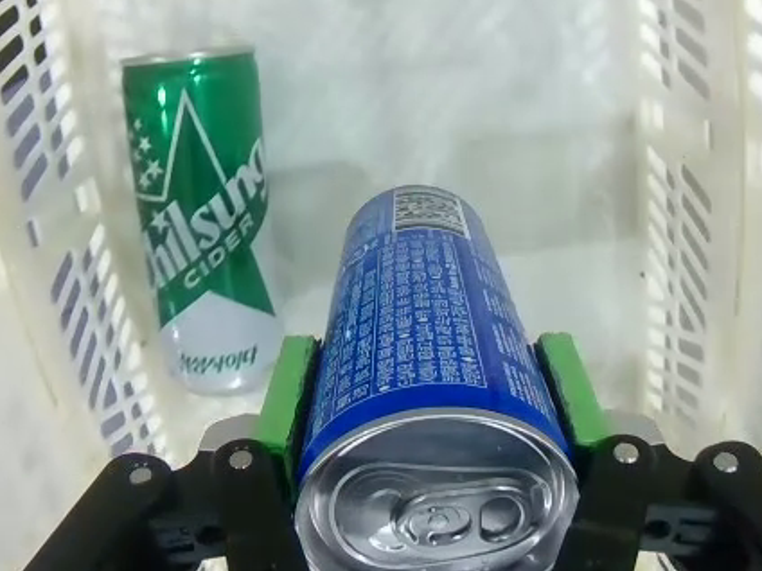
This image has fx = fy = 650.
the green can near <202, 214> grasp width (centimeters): 4.7
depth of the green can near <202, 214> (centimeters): 22.5
